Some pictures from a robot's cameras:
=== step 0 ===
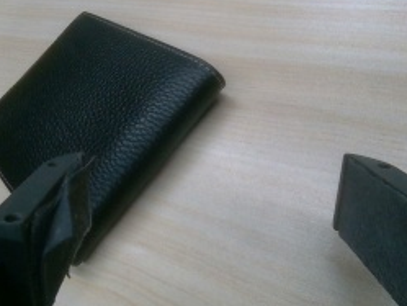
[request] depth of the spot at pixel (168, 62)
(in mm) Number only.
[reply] 160
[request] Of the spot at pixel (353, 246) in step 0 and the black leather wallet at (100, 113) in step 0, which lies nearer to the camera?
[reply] spot at pixel (353, 246) in step 0
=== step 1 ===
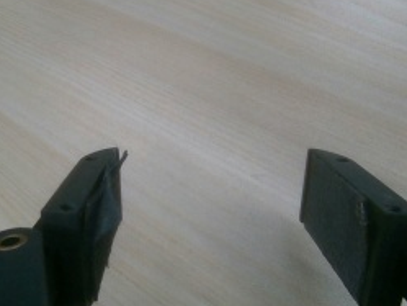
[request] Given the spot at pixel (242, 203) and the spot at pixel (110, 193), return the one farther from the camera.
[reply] spot at pixel (242, 203)
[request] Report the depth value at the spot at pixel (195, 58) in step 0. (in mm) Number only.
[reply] 158
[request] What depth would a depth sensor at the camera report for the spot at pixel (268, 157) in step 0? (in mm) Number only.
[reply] 145
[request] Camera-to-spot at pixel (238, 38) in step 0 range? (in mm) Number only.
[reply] 179
